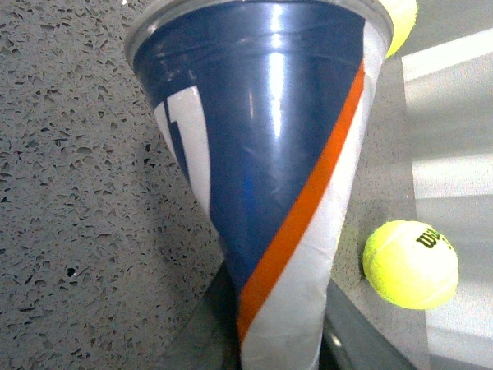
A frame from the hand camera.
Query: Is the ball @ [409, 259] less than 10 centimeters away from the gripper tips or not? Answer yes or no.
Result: no
